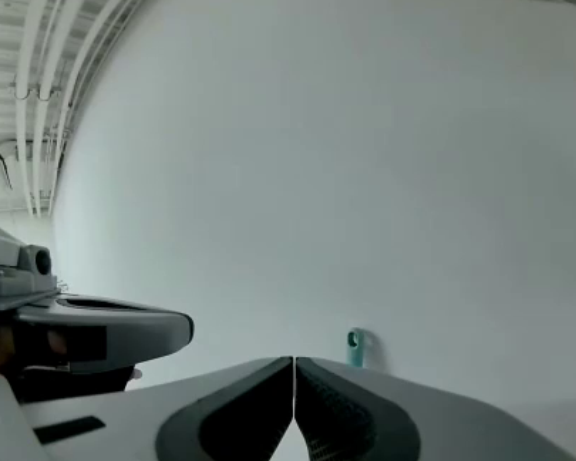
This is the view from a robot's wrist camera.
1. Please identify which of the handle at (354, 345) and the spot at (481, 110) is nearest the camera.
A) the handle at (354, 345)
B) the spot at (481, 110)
B)
